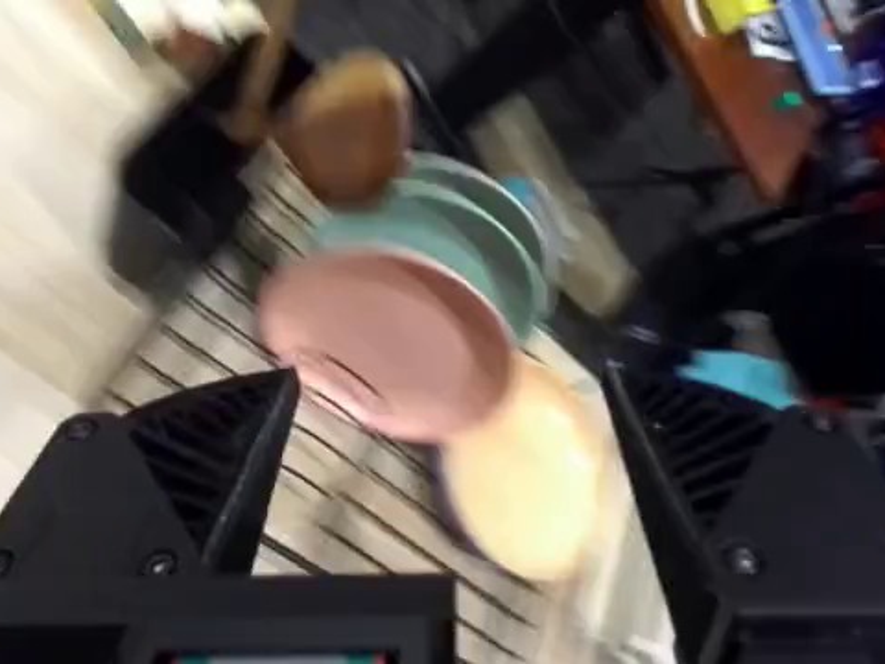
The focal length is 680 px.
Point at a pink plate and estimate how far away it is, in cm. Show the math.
Location: (386, 331)
Edges: (284, 265), (494, 406)
Apparent span = √((494 - 284)² + (406 - 265)²) = 253 px
True span ≈ 16.9 cm
Depth = focal length · true span / apparent span = 680 · 16.9 / 253 = 45.4 cm
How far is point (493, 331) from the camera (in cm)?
42.8
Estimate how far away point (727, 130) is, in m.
1.360
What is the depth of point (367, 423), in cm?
50.8
